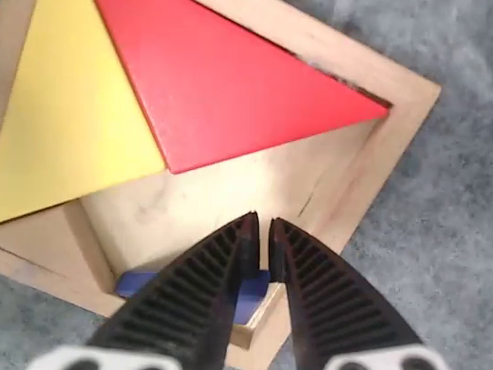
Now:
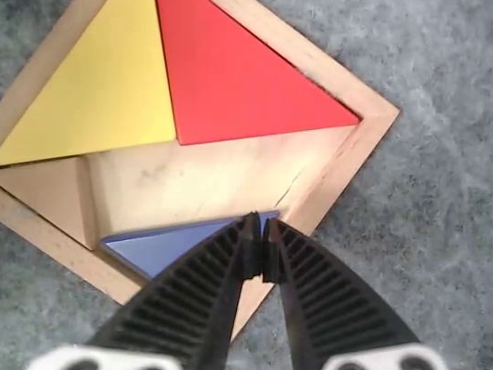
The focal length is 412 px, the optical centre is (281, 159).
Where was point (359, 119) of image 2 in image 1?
[388, 107]
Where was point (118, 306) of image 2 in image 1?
hidden
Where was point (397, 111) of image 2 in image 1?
[437, 88]
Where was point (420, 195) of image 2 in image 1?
[474, 175]
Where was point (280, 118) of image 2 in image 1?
[285, 123]
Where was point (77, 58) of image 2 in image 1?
[24, 94]
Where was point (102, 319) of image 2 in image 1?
hidden
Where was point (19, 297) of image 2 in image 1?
[57, 333]
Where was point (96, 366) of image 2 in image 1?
on the gripper
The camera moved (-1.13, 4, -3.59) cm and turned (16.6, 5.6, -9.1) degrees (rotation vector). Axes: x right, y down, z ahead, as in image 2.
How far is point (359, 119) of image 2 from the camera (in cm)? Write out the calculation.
Same point in image 1: (388, 107)
Lens distortion: small
Without the rotation = (388, 107) rotated by (-16.6, -5.6, 9.1) degrees = (344, 241)
Parallax in y = 241 - 119 = 122 px
Pixels from centre = 241 - 159 = 82 px
Depth = (focal length * move down - pixels from centre * move ahead) / parallax = (412 * 4 - 82 * (-3.59)) / 122 = (1648 - (-294.38)) / 122 = 1942.38 / 122 = 15.9 cm
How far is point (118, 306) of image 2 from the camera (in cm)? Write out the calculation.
Same point in image 1: hidden, so can't triangulate
Depth by eye: about 16.8 cm
